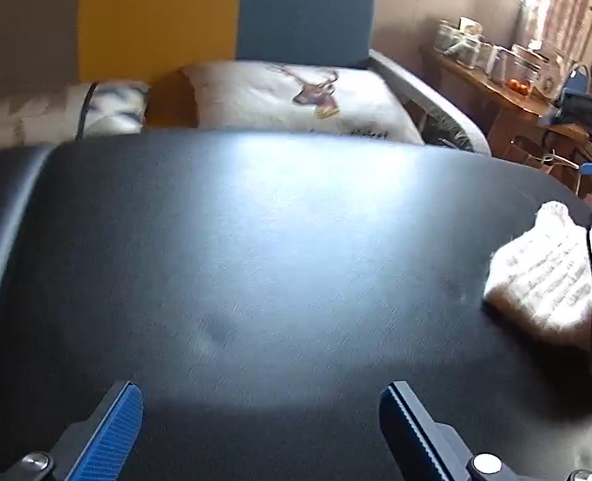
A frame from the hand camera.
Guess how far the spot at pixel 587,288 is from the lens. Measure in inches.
11.2 inches
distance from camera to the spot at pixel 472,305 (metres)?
0.308 metres
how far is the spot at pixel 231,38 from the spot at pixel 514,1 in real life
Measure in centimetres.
134.3 centimetres
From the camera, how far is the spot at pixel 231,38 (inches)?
32.9 inches
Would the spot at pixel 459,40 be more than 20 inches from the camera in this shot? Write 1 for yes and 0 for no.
1
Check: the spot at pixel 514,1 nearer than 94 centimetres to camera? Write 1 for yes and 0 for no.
0
